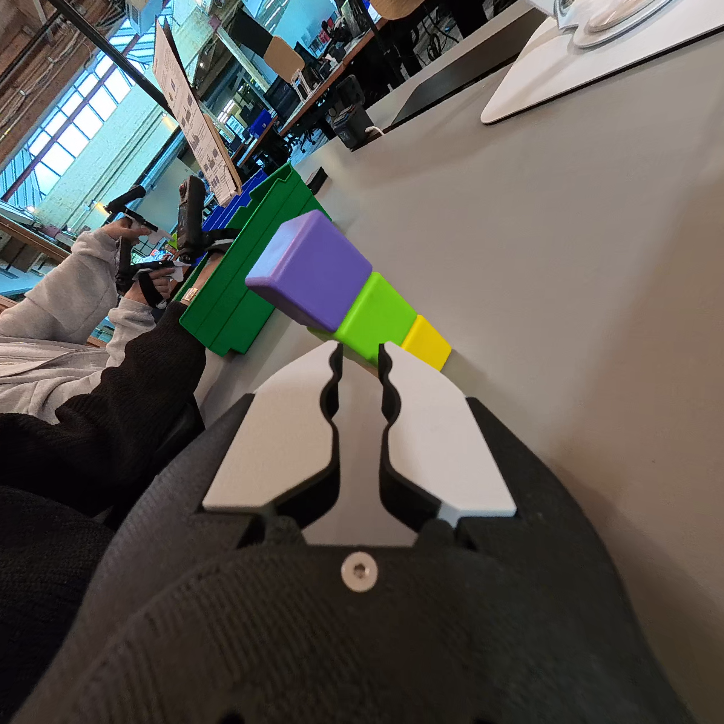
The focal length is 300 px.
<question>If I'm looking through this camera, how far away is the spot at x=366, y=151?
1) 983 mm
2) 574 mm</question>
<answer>2) 574 mm</answer>
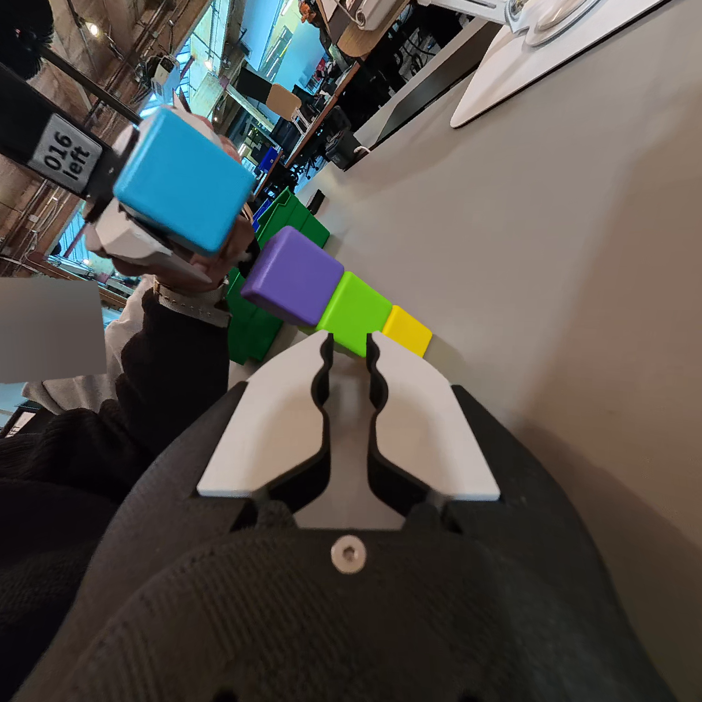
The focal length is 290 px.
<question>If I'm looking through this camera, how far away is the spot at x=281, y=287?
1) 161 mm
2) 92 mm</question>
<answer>1) 161 mm</answer>
